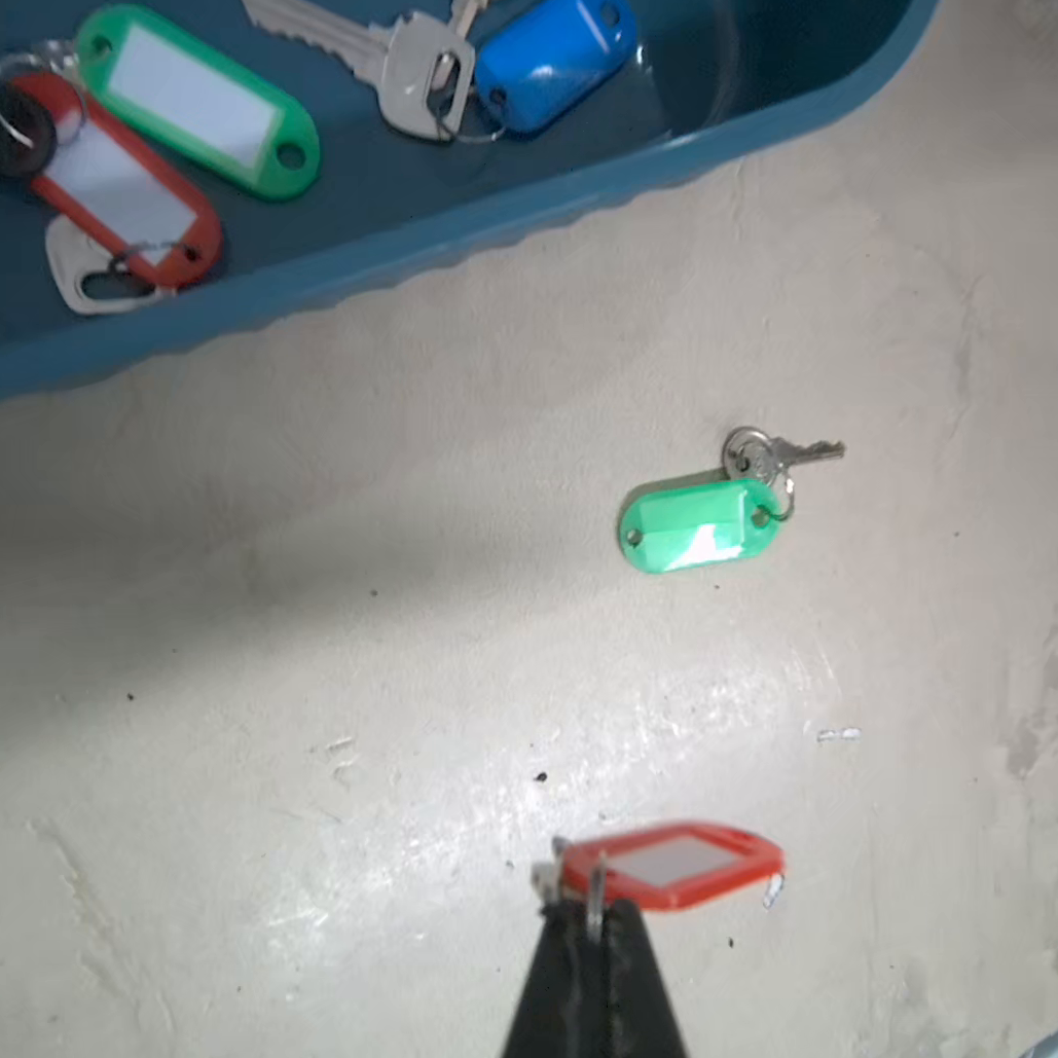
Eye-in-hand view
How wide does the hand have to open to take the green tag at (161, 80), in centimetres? 2.2 centimetres or so.
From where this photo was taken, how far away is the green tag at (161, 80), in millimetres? Roughly 146 millimetres.
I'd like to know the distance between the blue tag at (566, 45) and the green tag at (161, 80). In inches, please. Estimated: 3.6 inches.
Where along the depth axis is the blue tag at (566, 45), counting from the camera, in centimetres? Estimated at 17.1 centimetres.
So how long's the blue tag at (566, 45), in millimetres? It's about 46 millimetres long.
